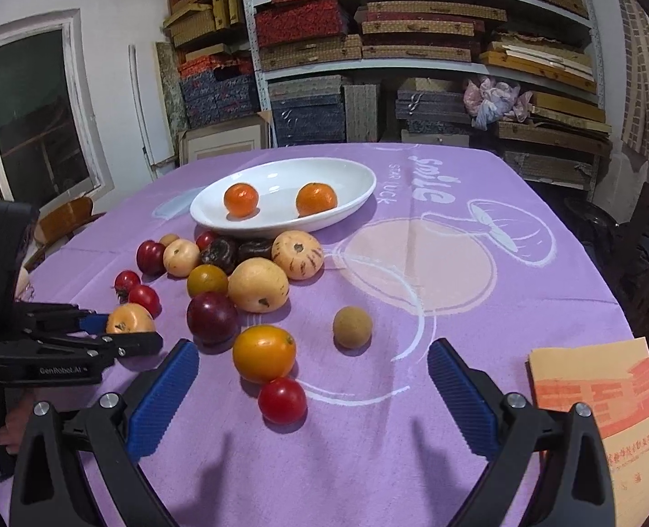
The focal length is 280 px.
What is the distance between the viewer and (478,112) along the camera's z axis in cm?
100.0

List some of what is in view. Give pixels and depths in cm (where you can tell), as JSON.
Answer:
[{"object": "orange-yellow fruit", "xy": [264, 352], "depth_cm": 15.3}, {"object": "small red tomato", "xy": [282, 399], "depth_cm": 13.7}, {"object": "tan booklet", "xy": [607, 414]}, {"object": "small tan round fruit", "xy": [351, 327], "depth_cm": 18.2}]

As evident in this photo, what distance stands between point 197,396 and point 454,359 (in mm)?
163

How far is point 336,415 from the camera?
149mm

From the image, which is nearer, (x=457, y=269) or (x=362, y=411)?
(x=362, y=411)

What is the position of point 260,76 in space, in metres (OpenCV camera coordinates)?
(-0.337, -1.031, 1.251)

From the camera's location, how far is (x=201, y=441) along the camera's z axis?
0.134 m

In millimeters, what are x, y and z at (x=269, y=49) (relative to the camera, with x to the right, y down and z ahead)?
(-277, -1127, 1129)

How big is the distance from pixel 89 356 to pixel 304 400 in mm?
128

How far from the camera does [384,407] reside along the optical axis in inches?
5.86

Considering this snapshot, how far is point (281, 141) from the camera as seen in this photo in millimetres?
1471

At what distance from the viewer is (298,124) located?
1392mm

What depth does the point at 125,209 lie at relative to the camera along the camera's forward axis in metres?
0.535

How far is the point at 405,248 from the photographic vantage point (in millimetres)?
283

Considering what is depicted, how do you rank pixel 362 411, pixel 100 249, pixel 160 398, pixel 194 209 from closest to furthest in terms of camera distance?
pixel 160 398
pixel 362 411
pixel 194 209
pixel 100 249

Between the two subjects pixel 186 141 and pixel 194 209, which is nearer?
pixel 194 209

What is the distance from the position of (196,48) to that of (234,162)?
4.886 feet

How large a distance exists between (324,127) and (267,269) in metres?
1.379
